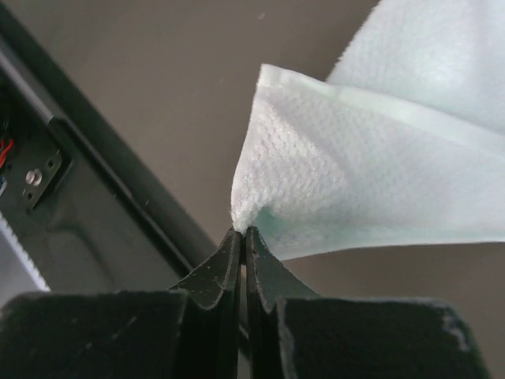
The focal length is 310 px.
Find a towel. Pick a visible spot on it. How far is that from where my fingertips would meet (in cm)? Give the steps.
Where the fingertips would meet: pixel (244, 234), depth: about 14.9 cm
Towel: pixel (383, 154), depth: about 16.4 cm
Ahead = object depth - fingertip depth = 16.4 - 14.9 = 1.5 cm
Right of the fingertips: about 7.3 cm
Down from the fingertips: about -4.0 cm
Total distance = sqrt(ahead^2 + right^2 + down^2) = sqrt(1.5^2 + 7.3^2 + (-4.0)^2) = 8.5 cm
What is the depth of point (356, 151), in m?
0.16
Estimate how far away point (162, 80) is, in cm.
24.3
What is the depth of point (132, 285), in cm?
25.1
